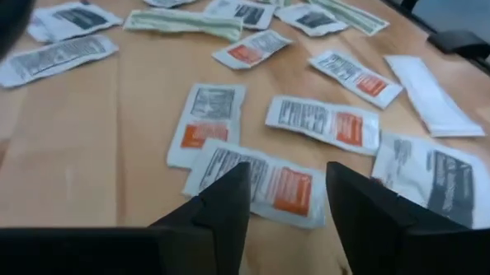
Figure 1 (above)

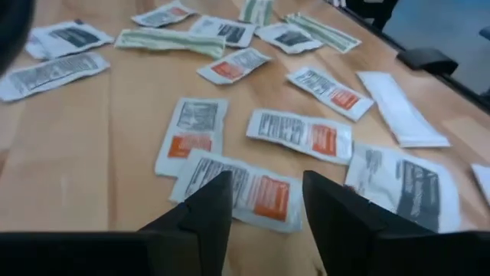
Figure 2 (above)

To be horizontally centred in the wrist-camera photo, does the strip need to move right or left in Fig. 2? right
